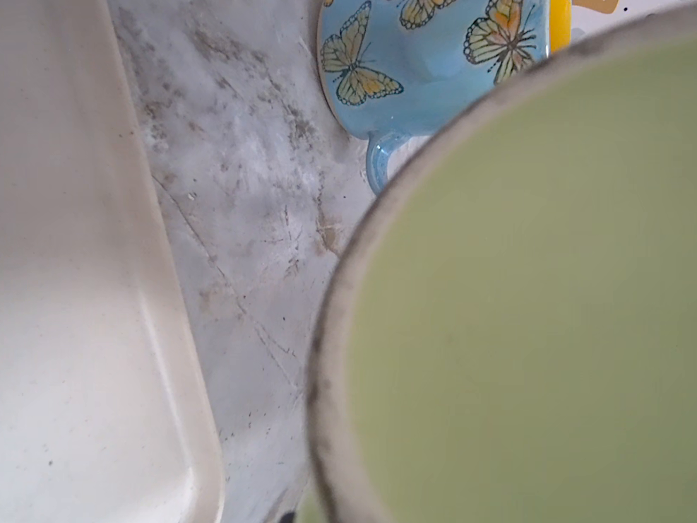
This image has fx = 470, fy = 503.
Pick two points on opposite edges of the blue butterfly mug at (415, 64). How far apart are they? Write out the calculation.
Real size ≈ 13.5 cm
Edge pixels: (324, 97), (571, 9)
Apparent size = √((571 − 324)² + (97 − 9)²) = 262 px
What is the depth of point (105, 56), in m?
0.147
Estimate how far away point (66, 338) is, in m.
0.141
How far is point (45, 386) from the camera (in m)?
0.137
